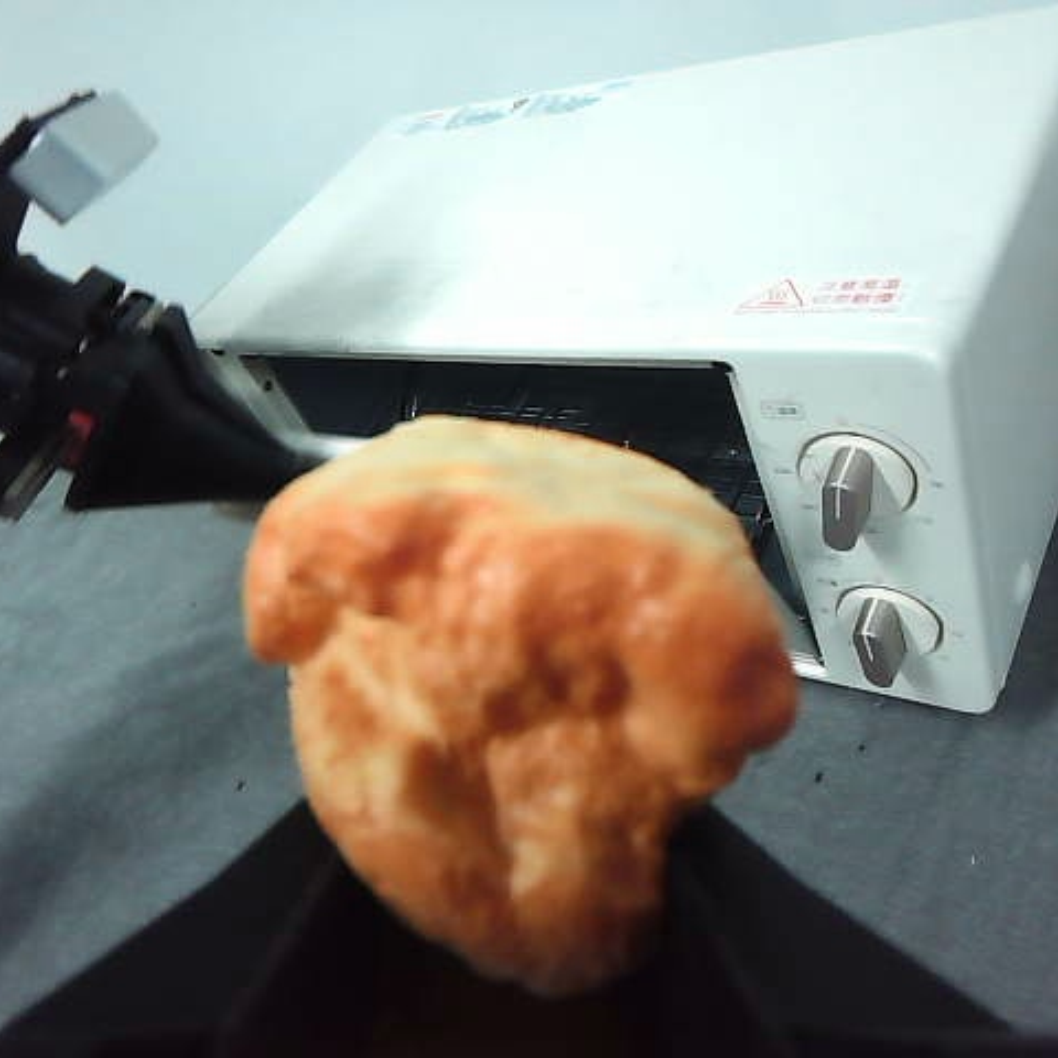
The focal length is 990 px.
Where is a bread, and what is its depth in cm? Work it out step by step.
Pixel: (519, 618)
Endpoints: (263, 516), (701, 801)
Apparent size = sqrt((701 - 263)**2 + (801 - 516)**2) = 523 px
Real size ~ 4.4 cm
Depth = focal length * real size / apparent size = 990 * 4.4 / 523 = 8.3 cm
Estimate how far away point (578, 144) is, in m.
0.455
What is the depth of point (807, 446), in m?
0.318
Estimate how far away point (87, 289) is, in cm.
36.4
